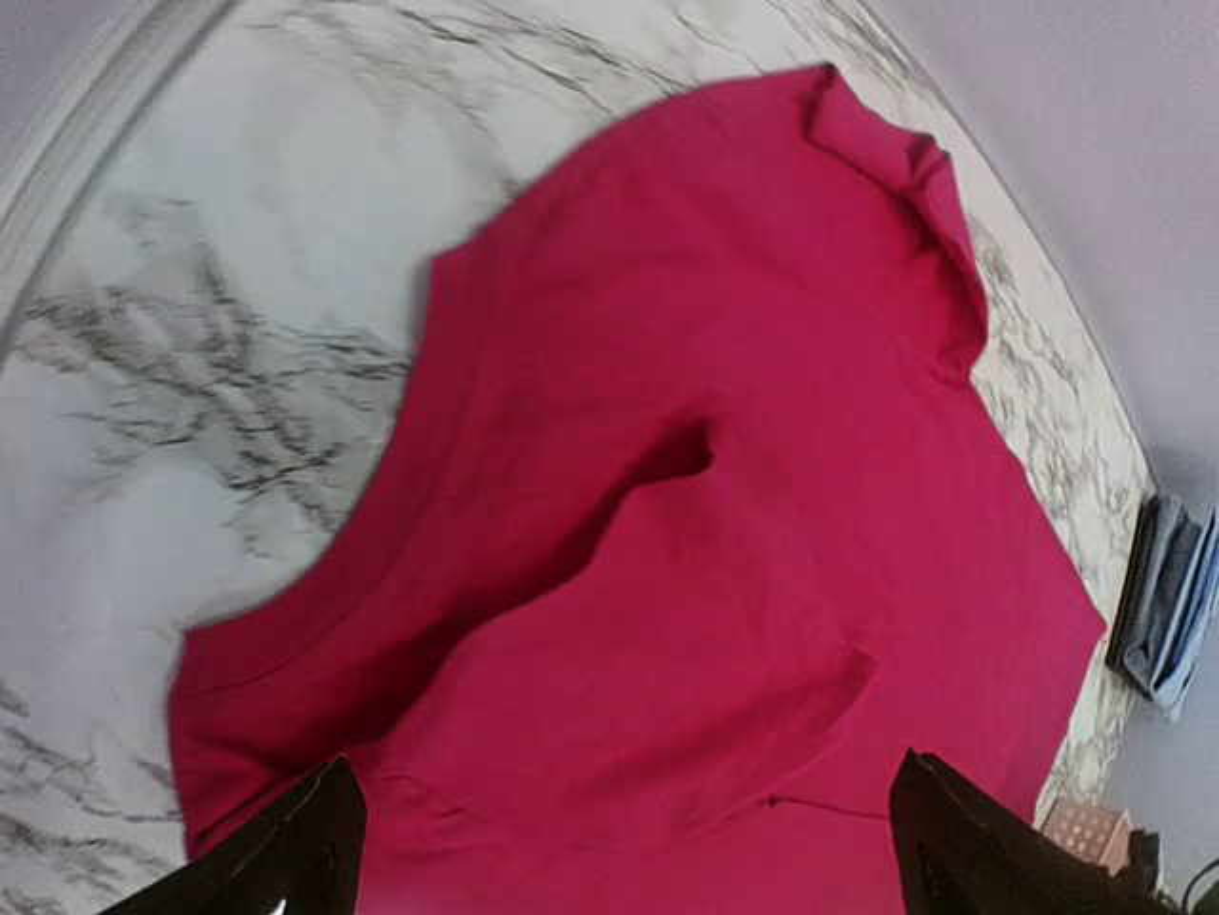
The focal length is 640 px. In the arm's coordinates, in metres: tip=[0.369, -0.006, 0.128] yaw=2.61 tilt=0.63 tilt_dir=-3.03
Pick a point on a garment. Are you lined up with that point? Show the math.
Garment: pixel (699, 544)
Spot straight below the gripper: (443, 621)
Offset right in the picture ≈ 0.100 m
Offset up in the picture ≈ 0.014 m
Picture right, in the arm's axes = (cos(yaw), sin(yaw)) = (cos(2.61), sin(2.61)) = (-0.862, 0.507)
Picture up, in the arm's axes = (-sin(yaw), cos(yaw)) = (-0.507, -0.862)
Move = offset right × picture right + offset up × picture up = 0.100 × (-0.862, 0.507) + 0.014 × (-0.507, -0.862) = (-0.093, 0.039) m
Goal = tip + move = (0.369, -0.006) + (-0.093, 0.039) = (0.276, 0.033) m
Distance to move = √((-0.093)² + 0.039²) = 0.101 m
Lined up (within 0.02 m)? 0.101 ≥ 0.02, so no
